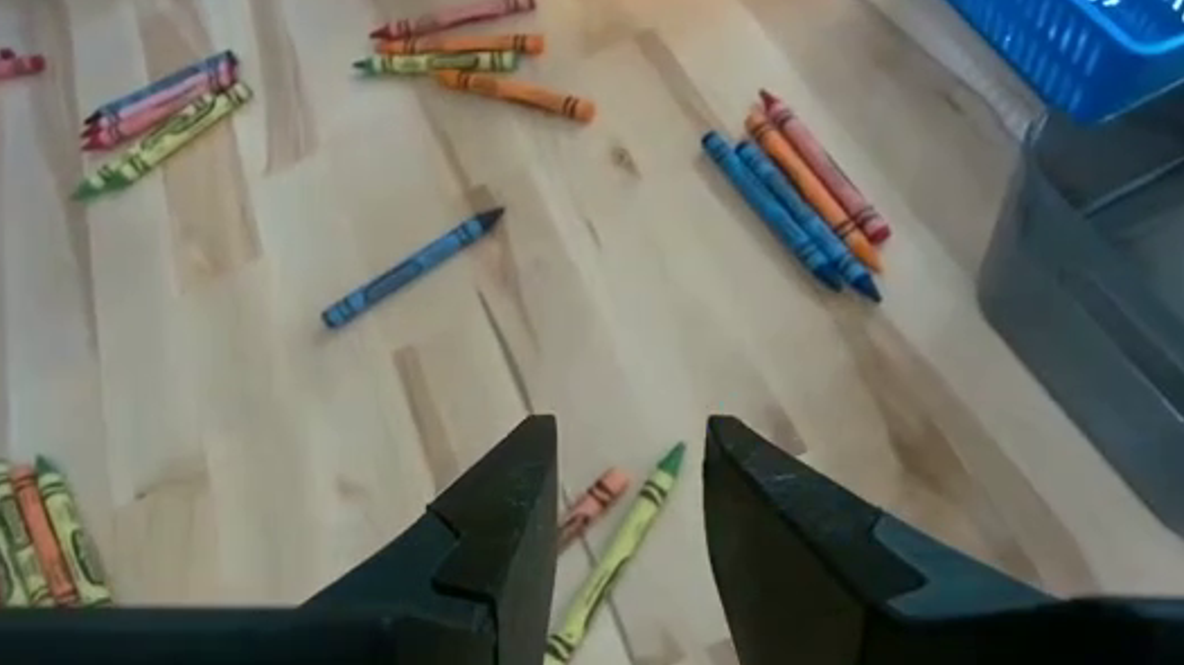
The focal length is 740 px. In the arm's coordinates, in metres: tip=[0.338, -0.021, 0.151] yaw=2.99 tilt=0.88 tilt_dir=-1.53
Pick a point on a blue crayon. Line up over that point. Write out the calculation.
Blue crayon: pixel (476, 226)
Where the gripper would land: (714, 610)
Error right in the picture ≈ -0.089 m
Error up in the picture ≈ 0.160 m
Picture right, in the arm's axes = (cos(yaw), sin(yaw)) = (cos(2.99), sin(2.99)) = (-0.989, 0.151)
Picture up, in the arm's axes = (-sin(yaw), cos(yaw)) = (-0.151, -0.989)
Move = error right * picture right + error up * picture up = -0.089 * (-0.989, 0.151) + 0.160 * (-0.151, -0.989) = (0.064, -0.172) m
Goal = tip + move = (0.338, -0.021) + (0.064, -0.172) = (0.402, -0.193) m
Distance to move = sqrt(0.064^2 + (-0.172)^2) = 0.184 m
Lined up before moving (within 0.02 m)? 0.184 >= 0.02, so no
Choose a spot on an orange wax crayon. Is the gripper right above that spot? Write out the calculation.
Orange wax crayon: pixel (763, 131)
Where the gripper would land: (714, 610)
Error right in the picture ≈ 0.038 m
Error up in the picture ≈ 0.193 m
Picture right, in the arm's axes = (cos(yaw), sin(yaw)) = (cos(2.99), sin(2.99)) = (-0.989, 0.151)
Picture up, in the arm's axes = (-sin(yaw), cos(yaw)) = (-0.151, -0.989)
Move = error right * picture right + error up * picture up = 0.038 * (-0.989, 0.151) + 0.193 * (-0.151, -0.989) = (-0.067, -0.185) m
Goal = tip + move = (0.338, -0.021) + (-0.067, -0.185) = (0.271, -0.206) m
Distance to move = sqrt((-0.067)^2 + (-0.185)^2) = 0.197 m
Lined up (within 0.02 m)? 0.197 >= 0.02, so no
